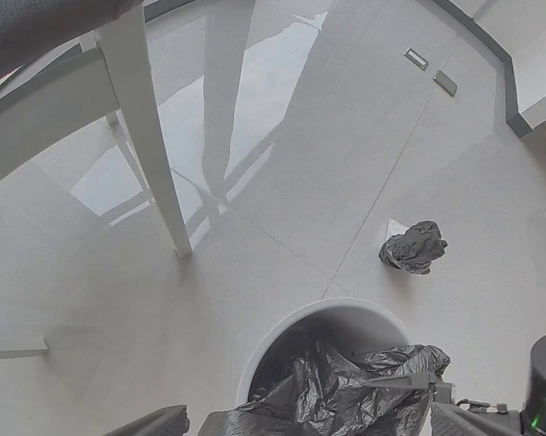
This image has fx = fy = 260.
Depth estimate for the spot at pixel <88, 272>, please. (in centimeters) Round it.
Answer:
Somewhere near 42 cm.
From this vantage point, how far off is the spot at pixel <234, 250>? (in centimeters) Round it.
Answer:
50 cm from the camera.
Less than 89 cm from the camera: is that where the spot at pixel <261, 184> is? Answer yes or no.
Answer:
Yes
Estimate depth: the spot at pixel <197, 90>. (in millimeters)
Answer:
Roughly 644 mm from the viewpoint.
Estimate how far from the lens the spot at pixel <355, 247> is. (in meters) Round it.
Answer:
The depth is 0.56 m.
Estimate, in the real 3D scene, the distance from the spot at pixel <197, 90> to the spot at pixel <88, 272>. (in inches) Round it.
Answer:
Around 19 in.
